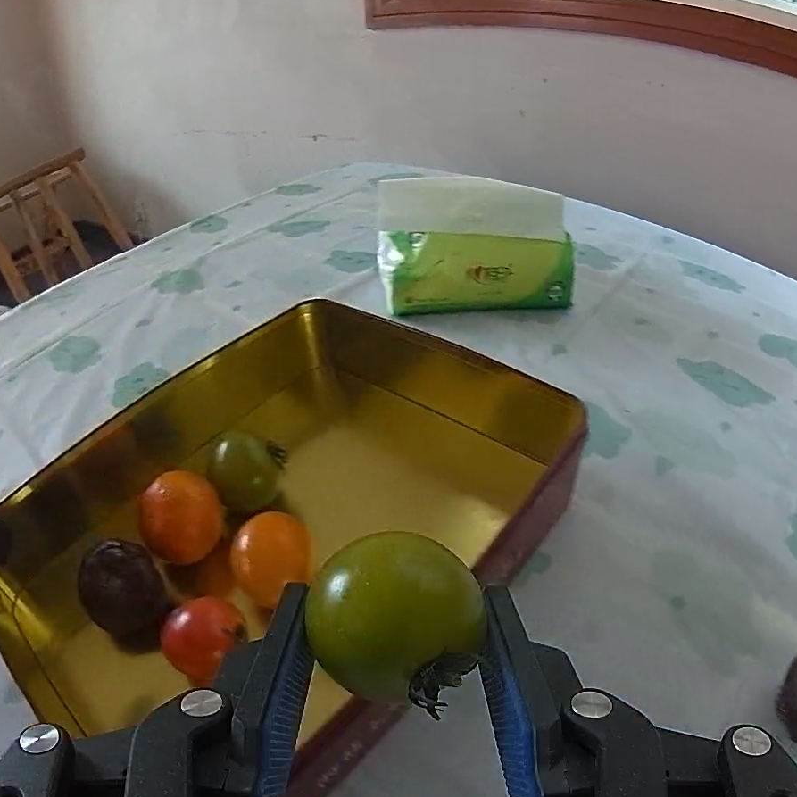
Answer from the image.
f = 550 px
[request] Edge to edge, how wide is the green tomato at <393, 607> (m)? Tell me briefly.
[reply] Just about 0.035 m.
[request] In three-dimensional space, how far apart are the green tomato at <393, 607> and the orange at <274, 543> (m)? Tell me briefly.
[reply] Best guess: 0.120 m.
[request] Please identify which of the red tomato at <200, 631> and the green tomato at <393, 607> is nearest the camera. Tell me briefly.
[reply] The green tomato is nearer the lens.
